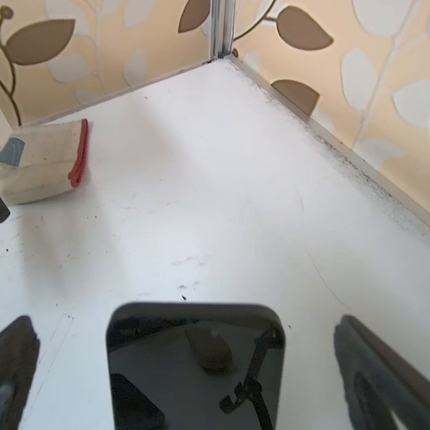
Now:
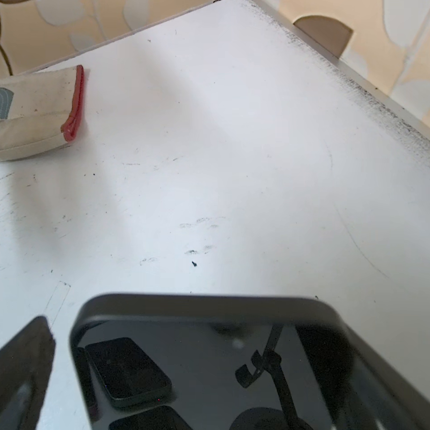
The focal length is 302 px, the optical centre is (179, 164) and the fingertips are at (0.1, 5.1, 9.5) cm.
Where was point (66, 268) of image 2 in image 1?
[70, 302]
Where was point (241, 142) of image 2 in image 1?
[225, 189]
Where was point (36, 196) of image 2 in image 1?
[43, 237]
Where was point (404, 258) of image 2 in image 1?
[364, 292]
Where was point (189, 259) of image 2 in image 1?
[179, 293]
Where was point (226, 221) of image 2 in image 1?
[212, 260]
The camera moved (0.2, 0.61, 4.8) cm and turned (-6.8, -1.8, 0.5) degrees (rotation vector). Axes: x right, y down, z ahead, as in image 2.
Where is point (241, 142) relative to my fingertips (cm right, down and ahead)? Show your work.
In image 1: (225, 189)
Lens distortion: small, but non-square pixels can throw off triangulation
Depth: about 32.3 cm
Right of the camera = (x - centre x) * depth / focal length = (241 - 179) * 32.3 / 302 = 6.6 cm
Down from the camera = (y - centre y) * depth / focal length = (142 - 164) * 32.3 / 302 = -2.4 cm
From the fingertips = (right, down, depth) - fingertips = (6.6, -2.4, 32.3) - (0.1, 5.1, 9.5) = (6.5, -7.5, 22.8) cm
Would the fingertips close on that exact spot? no
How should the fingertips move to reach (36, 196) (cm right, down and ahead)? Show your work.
In image 1: (43, 237)
Lens distortion: small
With the camera's turn undone = (43, 237) rotated by (6.8, 1.8, -0.5) degrees = (57, 200)
Shift in x = 57 - 36 = 21 px
Pixels from centre = 57 - 179 = -122 px
Depth = (focal length * move right - pixels from centre * move ahead) / shift = (302 * 0.2 - (-122) * 4.8) / 21 = (60.4 - (-585.6)) / 21 = 646 / 21 = 30.8 cm
Right of the camera: about -14.7 cm
Down from the camera: about 3.1 cm
From the fingertips = (right, down, depth) - fingertips = (-14.7, 3.1, 30.8) - (0.1, 5.1, 9.5) = (-14.8, -2.0, 21.3) cm
Would the fingertips close on that exact spot? no
